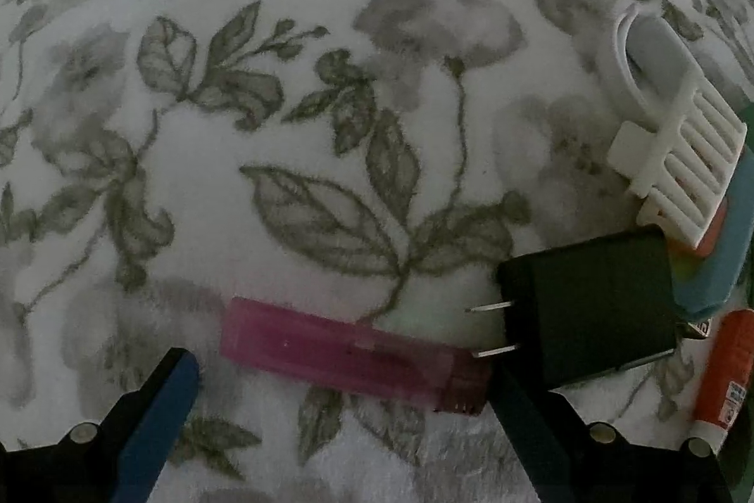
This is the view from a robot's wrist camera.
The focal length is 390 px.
Which has more distance from the camera: the floral bedspread at pixel (290, 61) or the translucent pink lighter at pixel (353, 358)?
Answer: My answer is the floral bedspread.
is the translucent pink lighter at pixel (353, 358) over 0.8 cm wide
Answer: yes
In the actual world, the translucent pink lighter at pixel (353, 358) is how far from the floral bedspread at pixel (290, 61)?
Answer: Straight line: 10.4 cm.
